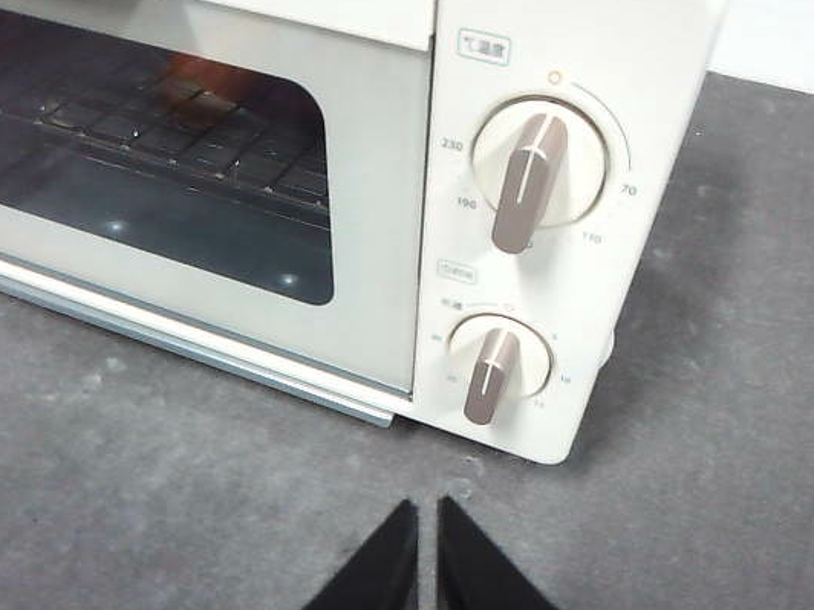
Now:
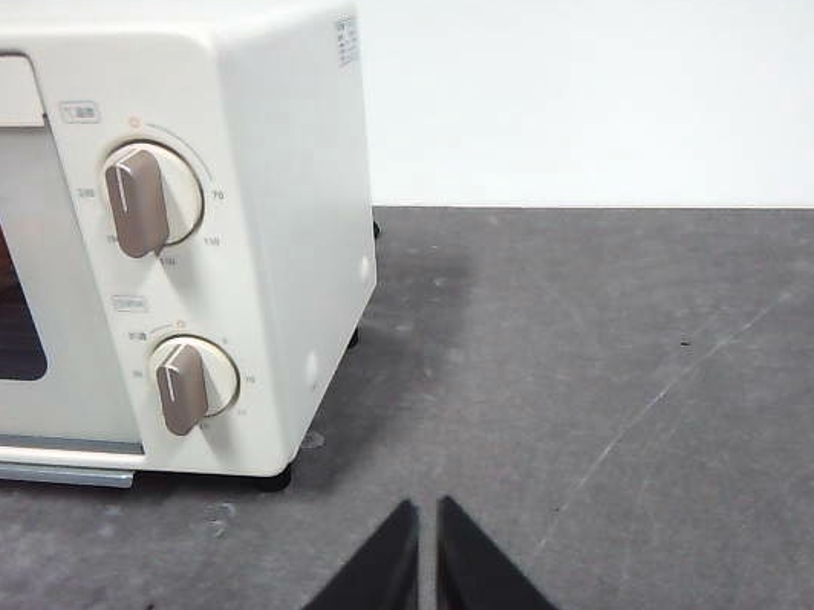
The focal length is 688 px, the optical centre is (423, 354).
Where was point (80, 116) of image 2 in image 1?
[482, 53]
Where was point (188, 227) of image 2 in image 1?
[570, 215]
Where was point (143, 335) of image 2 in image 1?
[458, 305]
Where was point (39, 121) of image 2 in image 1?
[421, 44]
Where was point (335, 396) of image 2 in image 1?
hidden
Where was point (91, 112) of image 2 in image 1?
[500, 51]
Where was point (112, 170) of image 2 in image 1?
[524, 153]
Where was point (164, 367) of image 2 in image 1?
[486, 362]
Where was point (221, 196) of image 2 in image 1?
[632, 192]
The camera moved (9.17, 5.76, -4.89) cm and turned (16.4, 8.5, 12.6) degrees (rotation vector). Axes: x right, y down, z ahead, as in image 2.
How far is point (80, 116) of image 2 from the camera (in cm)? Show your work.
Match in image 1: (482, 53)
Lens distortion: small
Without the rotation = (482, 53) rotated by (-16.4, -8.5, -12.6) degrees = (338, 271)
Disparity in x = 338 - 80 = 258 px
Pixels from centre = 338 - 423 = -85 px
Depth = (focal length * move right - pixels from centre * move ahead) / disparity = (688 * 9.17 - (-85) * (-4.89)) / 258 = (6308.96 - 415.65) / 258 = 5893.31 / 258 = 22.8 cm
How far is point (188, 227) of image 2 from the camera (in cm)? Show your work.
Match in image 1: (570, 215)
Lens distortion: small
Without the rotation = (570, 215) rotated by (-16.4, -8.5, -12.6) degrees = (453, 397)
Disparity in x = 453 - 188 = 265 px
Pixels from centre = 453 - 423 = 30 px
Depth = (focal length * move right - pixels from centre * move ahead) / disparity = (688 * 9.17 - 30 * (-4.89)) / 265 = (6308.96 - (-146.7)) / 265 = 6455.66 / 265 = 24.4 cm
